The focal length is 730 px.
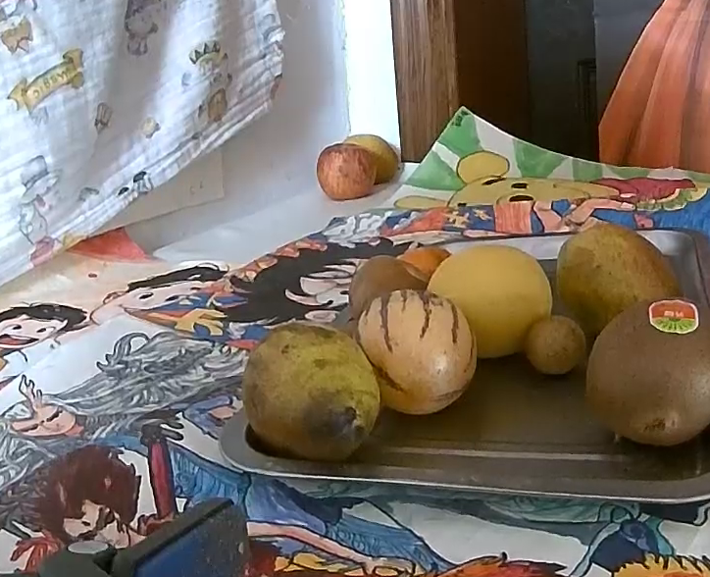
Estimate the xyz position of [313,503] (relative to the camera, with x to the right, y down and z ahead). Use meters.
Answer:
(-0.016, 0.077, 0.256)

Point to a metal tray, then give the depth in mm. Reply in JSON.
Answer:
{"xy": [525, 447], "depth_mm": 269}

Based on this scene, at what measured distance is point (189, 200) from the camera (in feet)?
2.217

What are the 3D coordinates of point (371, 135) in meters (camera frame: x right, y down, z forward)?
(0.016, -0.171, 0.816)

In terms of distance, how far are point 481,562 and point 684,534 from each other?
2.54 inches

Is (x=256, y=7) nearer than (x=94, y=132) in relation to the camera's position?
No

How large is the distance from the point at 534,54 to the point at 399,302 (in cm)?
75.5

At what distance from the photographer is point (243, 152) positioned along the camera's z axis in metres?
0.728

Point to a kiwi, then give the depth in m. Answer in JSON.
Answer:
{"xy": [662, 374], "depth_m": 0.234}

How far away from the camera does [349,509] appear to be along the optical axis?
0.822 ft

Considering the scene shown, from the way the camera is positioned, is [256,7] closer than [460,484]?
No

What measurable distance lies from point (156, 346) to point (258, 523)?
0.602 ft

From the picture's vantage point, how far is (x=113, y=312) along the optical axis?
0.495 m

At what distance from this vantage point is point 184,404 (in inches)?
13.24

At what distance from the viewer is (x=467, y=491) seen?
0.235m

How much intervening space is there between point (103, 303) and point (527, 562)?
1.309 ft

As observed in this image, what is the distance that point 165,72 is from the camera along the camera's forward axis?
1.991 feet

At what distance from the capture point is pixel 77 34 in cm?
51.1

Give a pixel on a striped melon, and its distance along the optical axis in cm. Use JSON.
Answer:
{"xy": [417, 351], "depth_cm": 28.7}

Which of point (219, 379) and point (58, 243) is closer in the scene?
point (219, 379)
